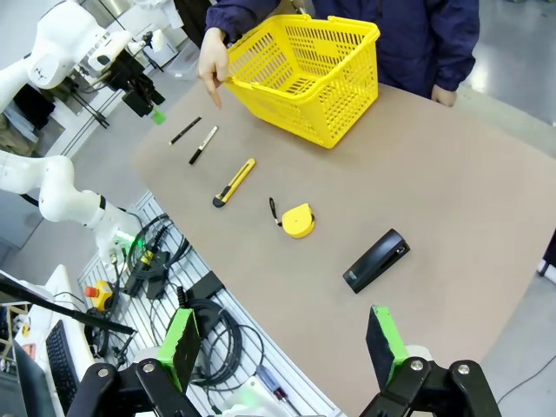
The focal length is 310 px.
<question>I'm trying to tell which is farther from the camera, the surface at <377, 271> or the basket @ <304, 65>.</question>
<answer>the basket @ <304, 65></answer>
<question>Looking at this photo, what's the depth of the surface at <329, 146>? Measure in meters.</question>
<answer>approximately 0.654 meters</answer>
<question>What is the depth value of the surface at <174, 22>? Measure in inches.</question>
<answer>approximately 75.9 inches</answer>
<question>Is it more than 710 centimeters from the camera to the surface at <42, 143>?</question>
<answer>no</answer>
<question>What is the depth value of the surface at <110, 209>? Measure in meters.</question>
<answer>approximately 0.945 meters</answer>
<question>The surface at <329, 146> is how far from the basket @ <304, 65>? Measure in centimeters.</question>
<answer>approximately 30.6 centimeters</answer>
